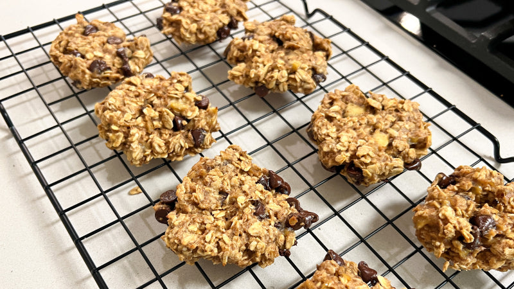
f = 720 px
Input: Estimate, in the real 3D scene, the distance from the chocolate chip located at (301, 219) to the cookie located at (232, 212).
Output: 30 mm
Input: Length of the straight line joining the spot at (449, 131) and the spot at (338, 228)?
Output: 86 mm
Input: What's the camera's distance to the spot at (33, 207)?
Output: 336 mm
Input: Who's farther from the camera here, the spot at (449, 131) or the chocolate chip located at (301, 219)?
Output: The spot at (449, 131)
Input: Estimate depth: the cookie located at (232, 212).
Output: 308 mm
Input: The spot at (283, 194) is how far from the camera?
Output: 320 mm
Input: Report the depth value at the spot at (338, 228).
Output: 330 mm
